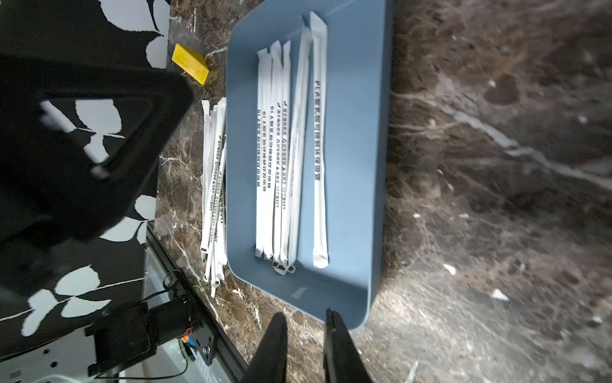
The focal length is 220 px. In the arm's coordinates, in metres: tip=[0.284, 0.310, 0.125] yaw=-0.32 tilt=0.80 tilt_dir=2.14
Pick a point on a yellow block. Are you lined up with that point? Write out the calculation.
Yellow block: pixel (191, 62)
Going straight down, the gripper lands at: (377, 268)
Error right in the picture ≈ -0.309 m
Error up in the picture ≈ 0.259 m
Picture right, in the arm's axes = (cos(yaw), sin(yaw)) = (cos(-0.32), sin(-0.32)) = (0.949, -0.315)
Picture up, in the arm's axes = (-sin(yaw), cos(yaw)) = (0.315, 0.949)
Move = error right · picture right + error up · picture up = -0.309 · (0.949, -0.315) + 0.259 · (0.315, 0.949) = (-0.212, 0.343) m
Target = tip + move = (0.284, 0.310) + (-0.212, 0.343) = (0.072, 0.653) m
Distance to move = √((-0.212)² + 0.343²) = 0.403 m
Lined up (within 0.02 m)? 0.403 ≥ 0.02, so no
